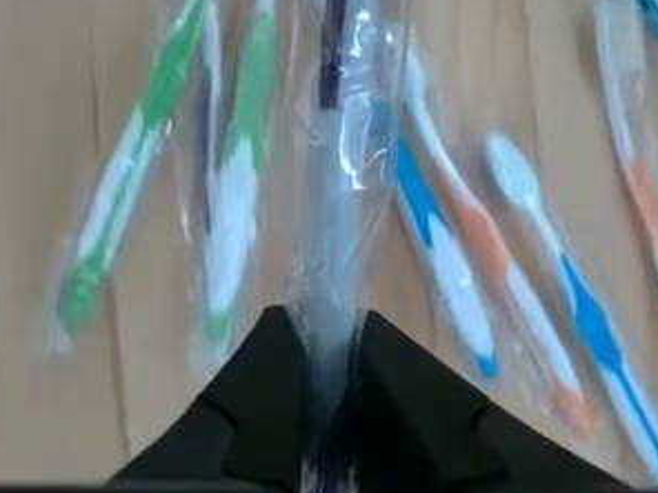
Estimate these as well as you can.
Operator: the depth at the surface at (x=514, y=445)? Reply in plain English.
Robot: Depth: 2.7 in.
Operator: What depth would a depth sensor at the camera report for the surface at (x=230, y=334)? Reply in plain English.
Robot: Somewhere near 10.5 in.
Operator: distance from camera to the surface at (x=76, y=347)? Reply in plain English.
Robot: Roughly 9.9 in from the viewpoint.
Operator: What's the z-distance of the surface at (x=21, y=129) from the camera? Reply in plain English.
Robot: Looks like 9.6 in.
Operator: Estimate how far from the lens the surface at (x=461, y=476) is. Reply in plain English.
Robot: Approximately 2.5 in.
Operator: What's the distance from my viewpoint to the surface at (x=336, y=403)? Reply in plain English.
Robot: It's roughly 3.7 in from the lens.
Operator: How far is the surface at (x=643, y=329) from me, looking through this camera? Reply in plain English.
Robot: The camera is 12.6 in from the surface at (x=643, y=329).
